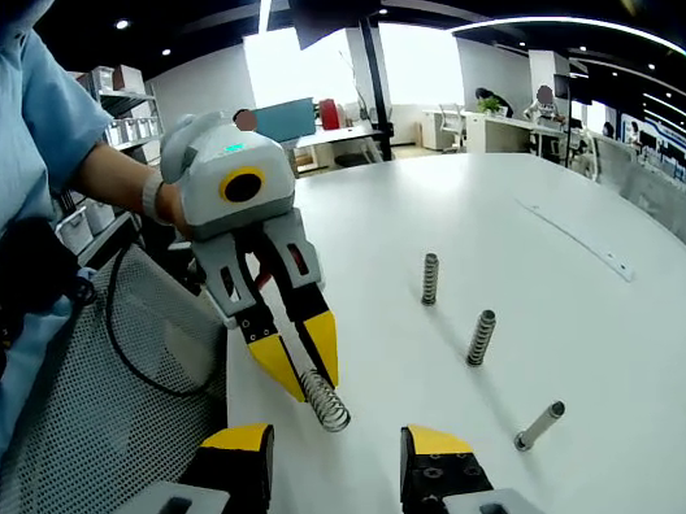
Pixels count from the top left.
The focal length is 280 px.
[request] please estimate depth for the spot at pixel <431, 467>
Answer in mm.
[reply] 66 millimeters.
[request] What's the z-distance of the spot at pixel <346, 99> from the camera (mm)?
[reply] It's roughly 3739 millimeters from the lens.
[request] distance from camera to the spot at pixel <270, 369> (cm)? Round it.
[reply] Approximately 15 centimeters.
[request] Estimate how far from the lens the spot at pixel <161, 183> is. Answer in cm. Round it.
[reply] Somewhere near 21 centimeters.
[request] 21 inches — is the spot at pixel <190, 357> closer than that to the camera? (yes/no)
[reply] yes
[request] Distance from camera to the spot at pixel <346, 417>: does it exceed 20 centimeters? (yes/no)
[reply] no
